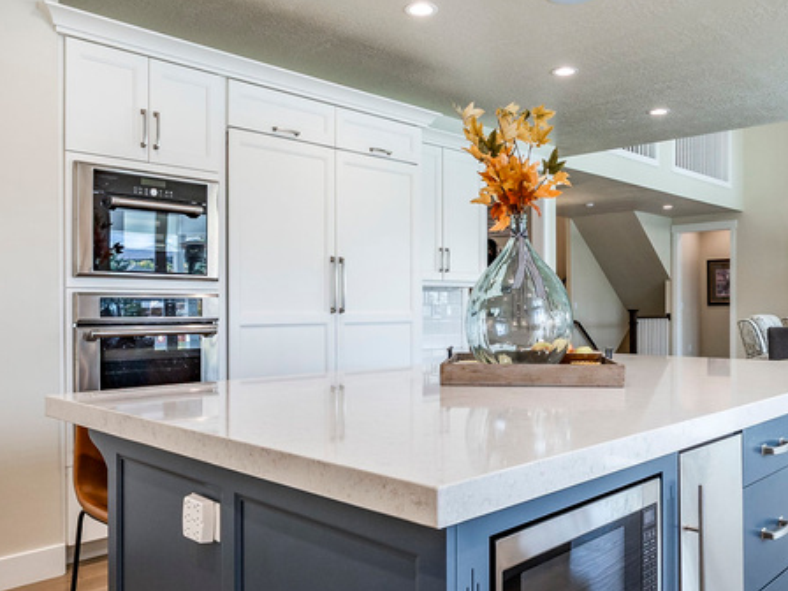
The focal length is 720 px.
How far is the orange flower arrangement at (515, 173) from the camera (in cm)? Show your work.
Edge pixels: (509, 104), (508, 227)
Actual size ≈ 29.7 cm
Size in pixels = √((509 - 508)² + (227 - 104)²) = 123 px
Distance from the camera = focal length · actual size / size in pixels = 720 · 29.7 / 123 = 173.9 cm
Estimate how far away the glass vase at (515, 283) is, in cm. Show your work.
Edge pixels: (521, 214), (520, 363)
Actual size ≈ 36.8 cm
Size in pixels = √((521 - 520)² + (363 - 214)²) = 149 px
Distance from the camera = focal length · actual size / size in pixels = 720 · 36.8 / 149 = 177.8 cm
